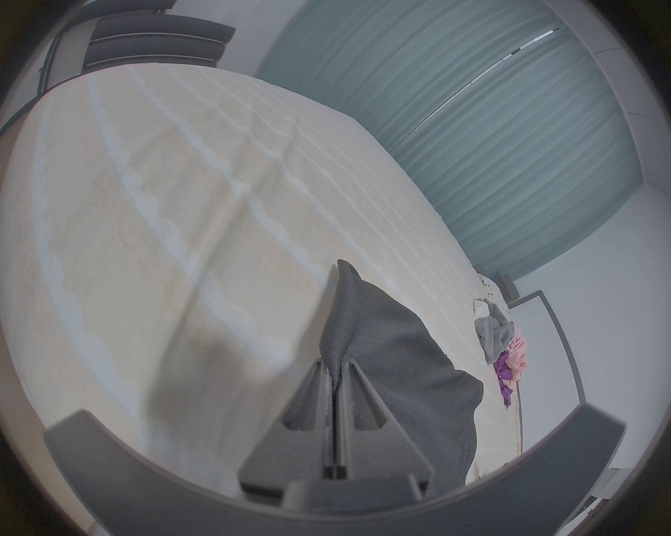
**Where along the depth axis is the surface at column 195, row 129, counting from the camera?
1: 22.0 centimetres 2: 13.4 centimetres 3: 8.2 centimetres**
2: 13.4 centimetres

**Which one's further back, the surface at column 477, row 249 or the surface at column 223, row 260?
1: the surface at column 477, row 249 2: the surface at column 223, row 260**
1: the surface at column 477, row 249

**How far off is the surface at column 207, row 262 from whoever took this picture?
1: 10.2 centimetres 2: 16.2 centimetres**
1: 10.2 centimetres

